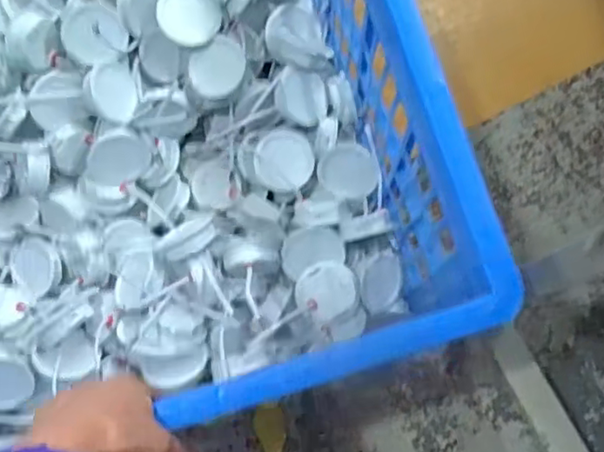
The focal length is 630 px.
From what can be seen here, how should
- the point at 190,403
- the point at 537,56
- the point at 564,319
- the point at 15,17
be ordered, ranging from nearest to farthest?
the point at 190,403
the point at 15,17
the point at 564,319
the point at 537,56

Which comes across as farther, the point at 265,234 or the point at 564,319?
the point at 564,319

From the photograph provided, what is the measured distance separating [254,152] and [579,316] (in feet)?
1.64

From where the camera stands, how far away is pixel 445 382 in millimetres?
847

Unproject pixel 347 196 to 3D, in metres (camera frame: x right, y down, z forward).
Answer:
(0.055, -0.035, 0.757)

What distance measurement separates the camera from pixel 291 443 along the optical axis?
2.759ft

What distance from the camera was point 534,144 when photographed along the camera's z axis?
91.3 cm

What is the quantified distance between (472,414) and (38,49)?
71.1 cm

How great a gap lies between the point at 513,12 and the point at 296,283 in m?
0.58

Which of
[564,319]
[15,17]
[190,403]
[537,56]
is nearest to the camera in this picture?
[190,403]

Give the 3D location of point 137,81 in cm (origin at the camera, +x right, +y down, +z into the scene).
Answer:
(-19.6, -17.3, 74.9)

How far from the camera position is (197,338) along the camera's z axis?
26.62 inches

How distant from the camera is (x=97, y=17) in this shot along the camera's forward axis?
69.4 cm

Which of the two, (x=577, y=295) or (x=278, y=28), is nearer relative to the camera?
(x=278, y=28)

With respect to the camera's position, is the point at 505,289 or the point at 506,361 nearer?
the point at 505,289

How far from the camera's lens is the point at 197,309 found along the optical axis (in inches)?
27.09

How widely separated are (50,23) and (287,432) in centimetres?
58.8

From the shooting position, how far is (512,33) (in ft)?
3.21

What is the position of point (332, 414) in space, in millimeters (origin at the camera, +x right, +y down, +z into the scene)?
(42, 254, 845)

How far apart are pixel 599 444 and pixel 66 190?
0.76 m

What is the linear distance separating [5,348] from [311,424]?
0.40 m

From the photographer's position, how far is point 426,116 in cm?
49.3

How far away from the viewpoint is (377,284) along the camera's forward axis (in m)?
0.75
